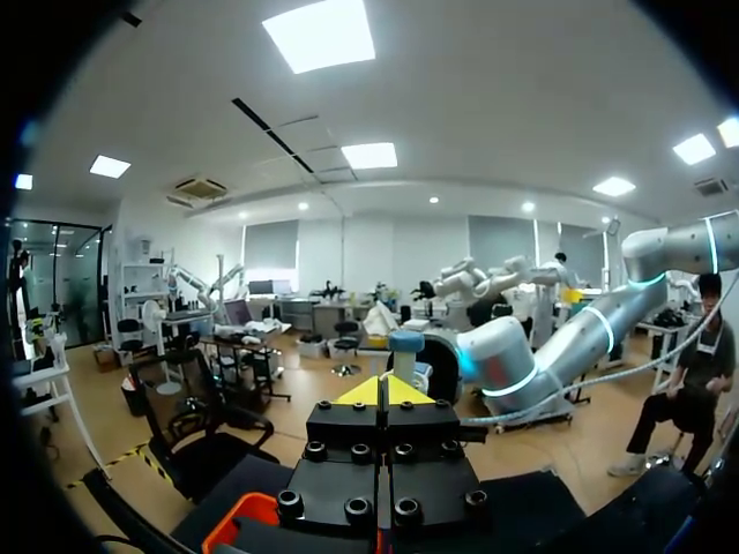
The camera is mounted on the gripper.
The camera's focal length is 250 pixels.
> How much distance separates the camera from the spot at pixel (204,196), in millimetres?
3117 millimetres
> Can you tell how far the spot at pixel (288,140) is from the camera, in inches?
82.9 inches
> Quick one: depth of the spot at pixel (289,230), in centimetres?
517.9 centimetres
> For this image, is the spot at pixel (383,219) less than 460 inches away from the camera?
Yes
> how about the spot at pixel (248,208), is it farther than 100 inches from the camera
Yes
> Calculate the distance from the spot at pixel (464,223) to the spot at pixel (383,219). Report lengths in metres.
1.693 metres
